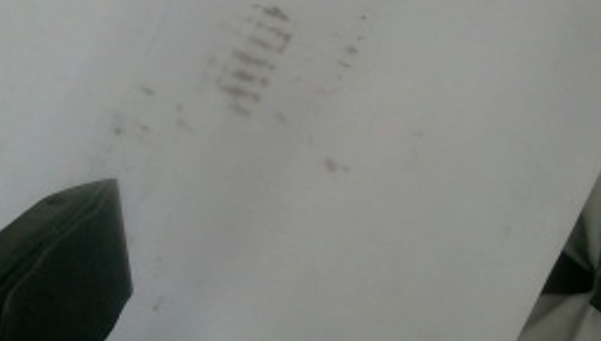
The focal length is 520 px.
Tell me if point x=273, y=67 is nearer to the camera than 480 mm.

Yes.

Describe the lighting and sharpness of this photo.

The photo is dimly lit and somewhat blurry.

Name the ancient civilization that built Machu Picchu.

Machu Picchu was built by the Inca.

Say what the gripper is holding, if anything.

Nothing that can be seen

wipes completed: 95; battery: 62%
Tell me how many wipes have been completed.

95 wipes

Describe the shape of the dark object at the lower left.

It is angular, with flat faces and a blunt, wedge-like end.

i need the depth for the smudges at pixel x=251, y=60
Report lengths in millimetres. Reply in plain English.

The depth is 334 mm.

